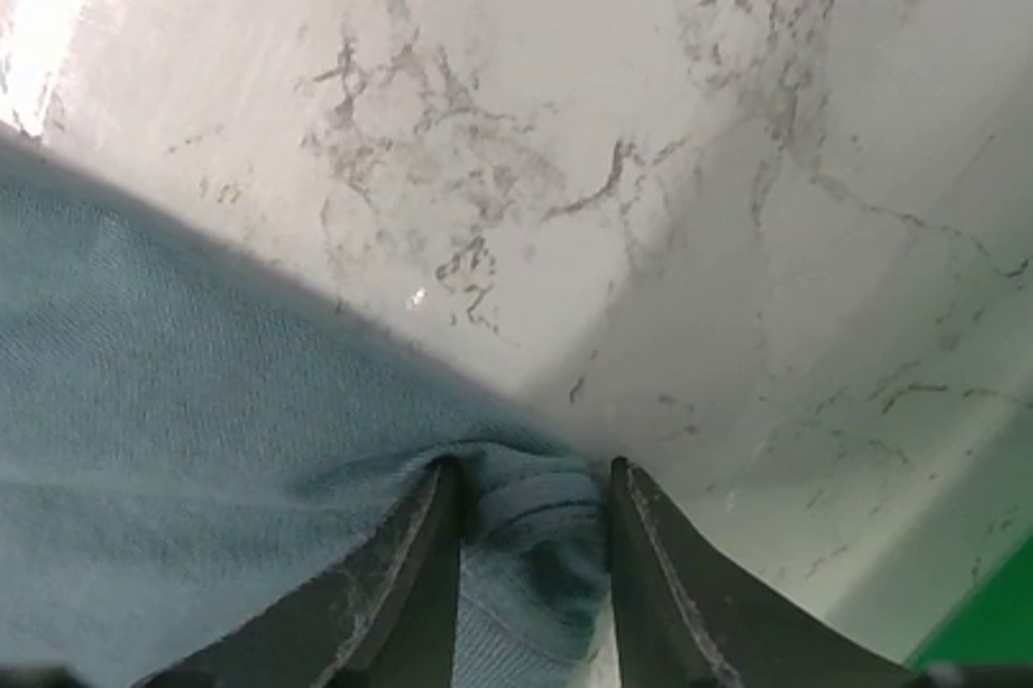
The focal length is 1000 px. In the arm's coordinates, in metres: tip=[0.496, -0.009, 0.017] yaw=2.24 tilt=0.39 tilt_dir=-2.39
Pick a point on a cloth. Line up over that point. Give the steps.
Cloth: pixel (42, 433)
Where the gripper would land: (532, 492)
Error right in the image ≈ -0.072 m
Error up in the image ≈ 0.009 m
Image right, in the arm's axes = (cos(yaw), sin(yaw)) = (cos(2.24), sin(2.24)) = (-0.620, 0.784)
Image up, in the arm's axes = (-sin(yaw), cos(yaw)) = (-0.784, -0.620)
Move = error right × image right + error up × image up = -0.072 × (-0.620, 0.784) + 0.009 × (-0.784, -0.620) = (0.038, -0.062) m
Goal = tip + move = (0.496, -0.009) + (0.038, -0.062) = (0.534, -0.071) m
Length of the move = √(0.038² + (-0.062)²) = 0.073 m
Lined up before the move (within 0.02 m)? 0.073 ≥ 0.02, so no
